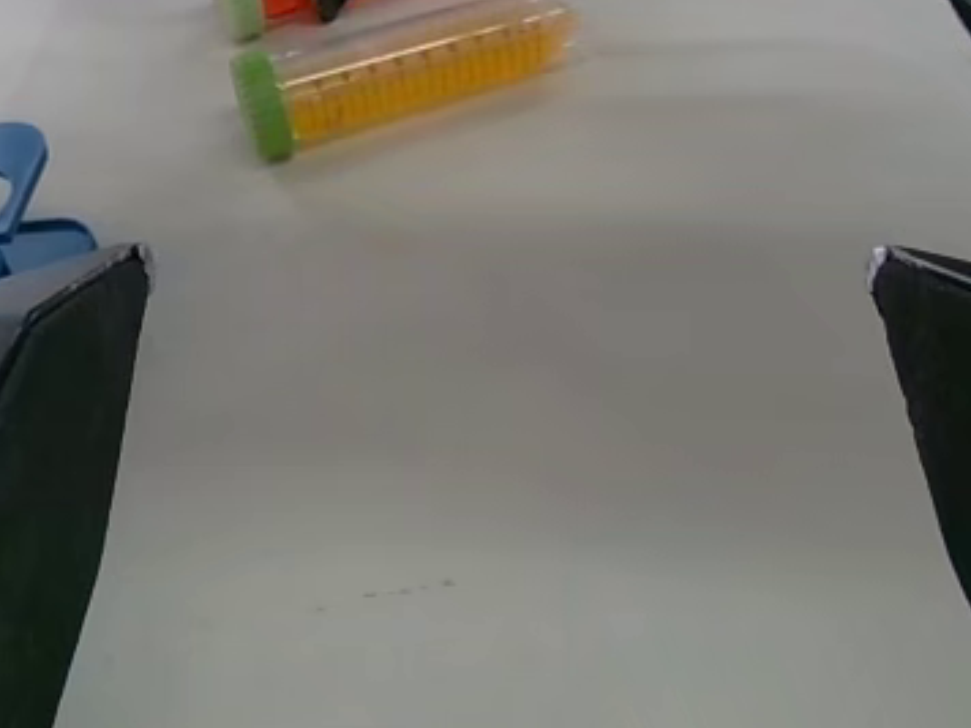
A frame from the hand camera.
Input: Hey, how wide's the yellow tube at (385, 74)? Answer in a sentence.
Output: Side to side, the width of the yellow tube at (385, 74) is about 30 millimeters.
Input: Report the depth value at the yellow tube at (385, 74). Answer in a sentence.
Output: The estimated depth of the yellow tube at (385, 74) from the camera is 355 millimeters.
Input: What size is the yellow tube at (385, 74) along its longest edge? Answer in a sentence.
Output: The true length of the yellow tube at (385, 74), not its pixel size, is 117 millimeters.
